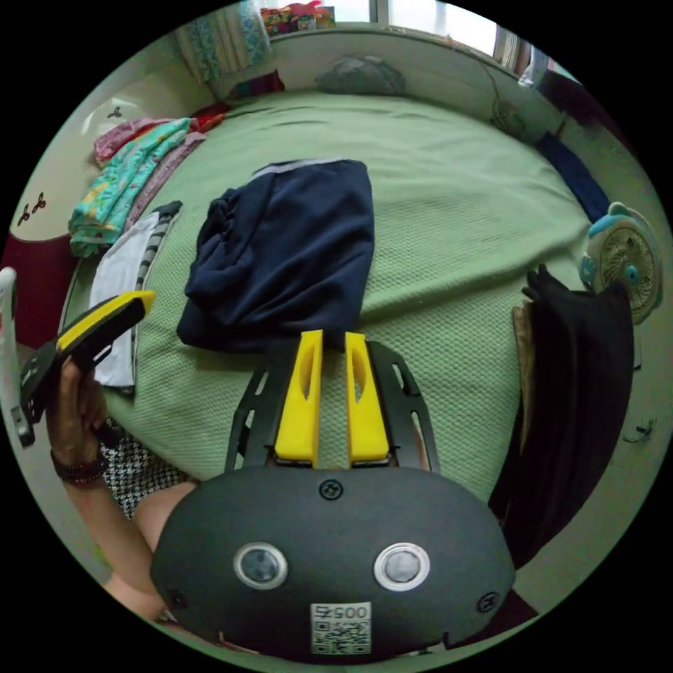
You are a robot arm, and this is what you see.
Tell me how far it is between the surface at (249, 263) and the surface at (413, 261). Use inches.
Straight-line distance, the surface at (249, 263) to the surface at (413, 261): 8 inches.

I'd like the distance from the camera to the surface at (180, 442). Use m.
Seen from the camera, the surface at (180, 442) lies at a depth of 0.22 meters.

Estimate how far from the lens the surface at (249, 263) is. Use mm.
The surface at (249, 263) has a depth from the camera of 211 millimeters.

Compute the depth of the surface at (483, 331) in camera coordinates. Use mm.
Measured from the camera, the surface at (483, 331) is 211 millimeters away.

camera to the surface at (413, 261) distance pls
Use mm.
In camera coordinates, the surface at (413, 261) has a depth of 239 millimeters.

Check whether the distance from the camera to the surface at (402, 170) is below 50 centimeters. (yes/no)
Yes

